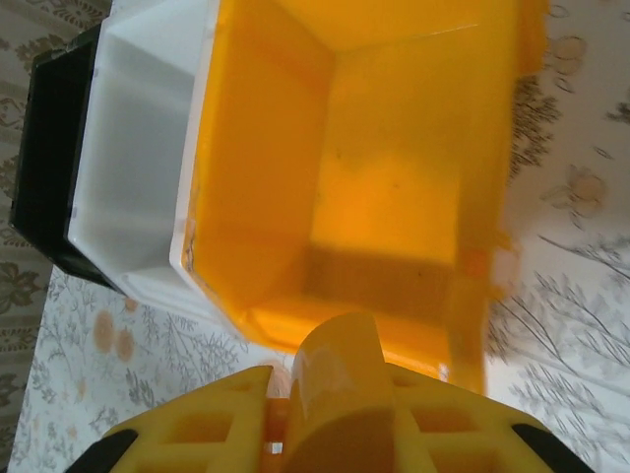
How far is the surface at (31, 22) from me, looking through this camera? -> 0.436 m
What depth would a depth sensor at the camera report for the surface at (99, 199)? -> 0.244 m
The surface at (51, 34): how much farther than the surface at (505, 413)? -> 0.387 m
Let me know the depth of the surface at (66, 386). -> 0.394 m
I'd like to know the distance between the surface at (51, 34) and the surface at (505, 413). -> 0.587 m
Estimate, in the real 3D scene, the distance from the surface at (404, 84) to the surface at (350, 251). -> 0.091 m
